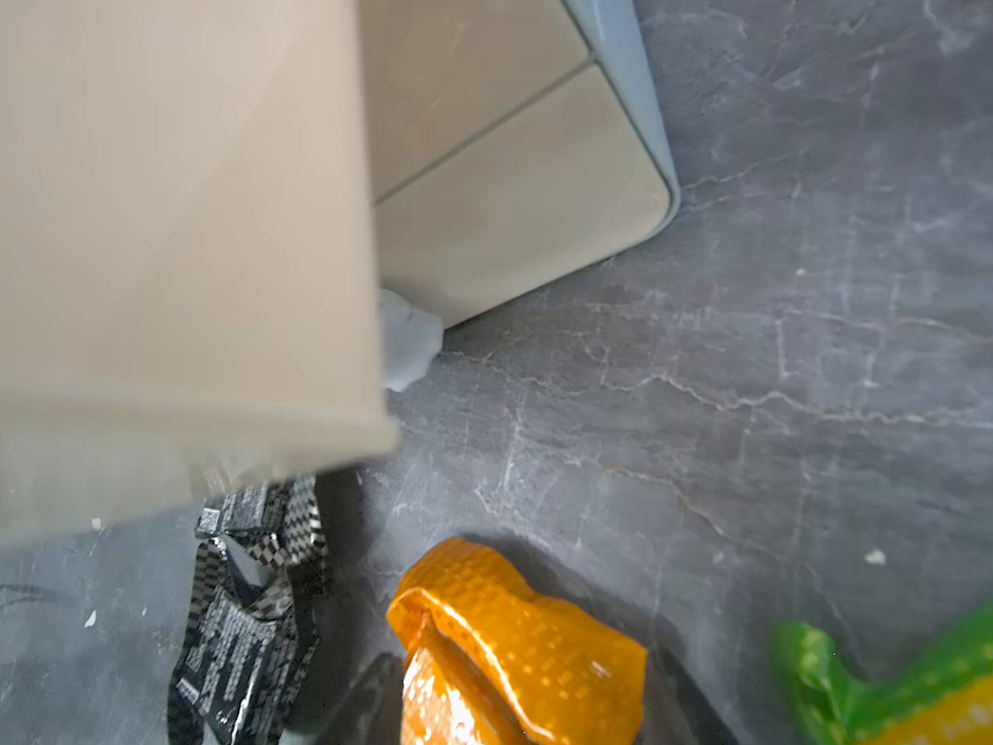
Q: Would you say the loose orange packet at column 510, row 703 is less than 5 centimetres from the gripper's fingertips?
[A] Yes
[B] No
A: [A]
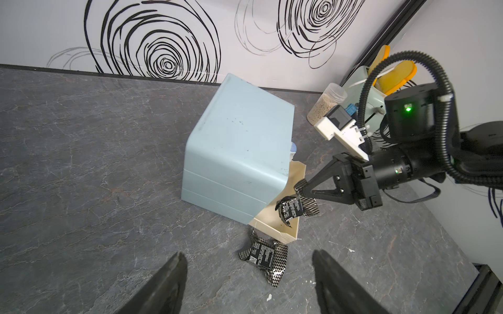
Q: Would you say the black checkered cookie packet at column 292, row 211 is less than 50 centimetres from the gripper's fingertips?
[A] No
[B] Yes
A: [B]
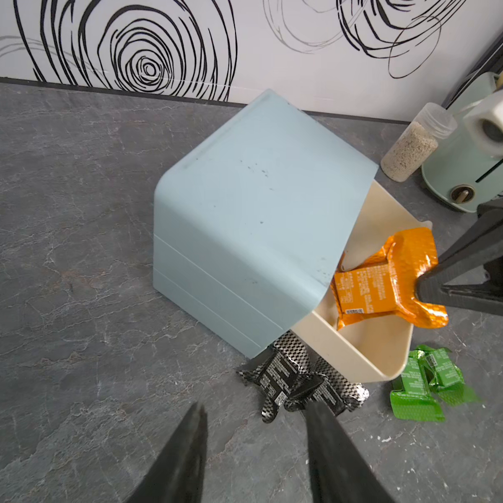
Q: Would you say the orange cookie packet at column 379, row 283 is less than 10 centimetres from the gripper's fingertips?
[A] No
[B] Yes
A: [A]
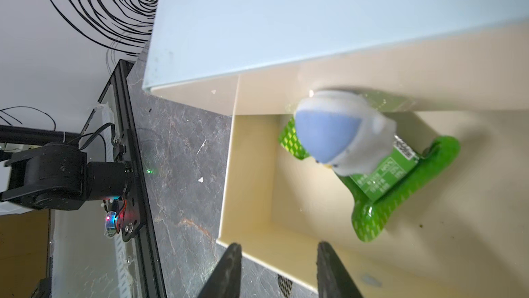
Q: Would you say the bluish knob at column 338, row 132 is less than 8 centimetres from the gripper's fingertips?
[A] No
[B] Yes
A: [B]
